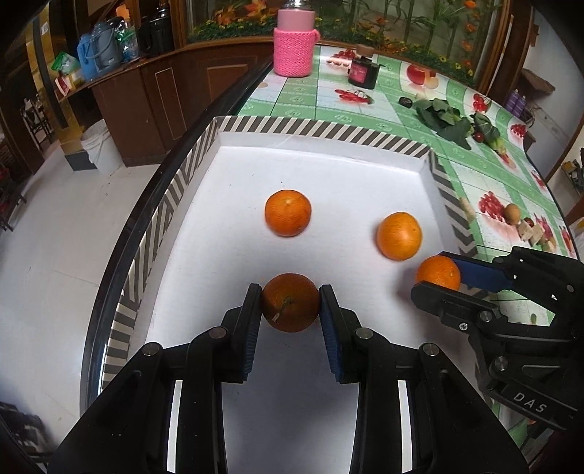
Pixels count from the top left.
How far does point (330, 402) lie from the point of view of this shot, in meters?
0.104 meters.
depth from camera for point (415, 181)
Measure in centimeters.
20.7 centimeters.
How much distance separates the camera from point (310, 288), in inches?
4.4 inches.
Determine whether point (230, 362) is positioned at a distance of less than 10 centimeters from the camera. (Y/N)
Y.
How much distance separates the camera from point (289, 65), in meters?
0.332 meters.
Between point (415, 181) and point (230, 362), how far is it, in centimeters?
23.3 centimeters.
